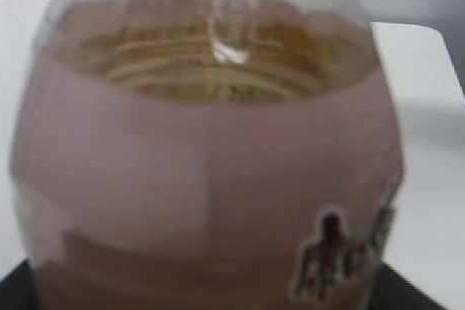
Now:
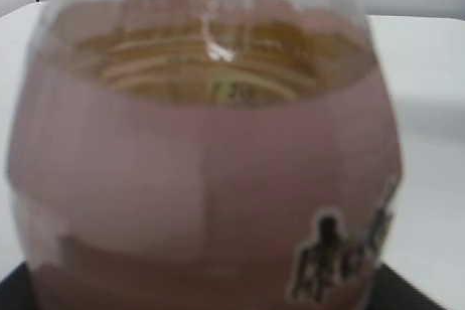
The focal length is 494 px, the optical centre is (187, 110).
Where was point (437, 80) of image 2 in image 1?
[403, 85]
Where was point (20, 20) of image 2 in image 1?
out of view
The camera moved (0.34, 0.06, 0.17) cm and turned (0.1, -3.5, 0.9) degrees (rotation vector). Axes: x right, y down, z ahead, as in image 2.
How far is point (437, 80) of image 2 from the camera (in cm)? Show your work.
Same point in image 1: (403, 85)
Lens distortion: small
With the camera's turn undone = (403, 85) rotated by (-0.1, 3.5, -0.9) degrees = (440, 81)
Parallax in x = 440 - 437 = 3 px, too small to triangulate
Estimated depth ~ 41.0 cm
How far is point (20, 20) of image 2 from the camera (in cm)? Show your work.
Same point in image 1: out of view, so can't triangulate
Estimated depth ~ 63.3 cm
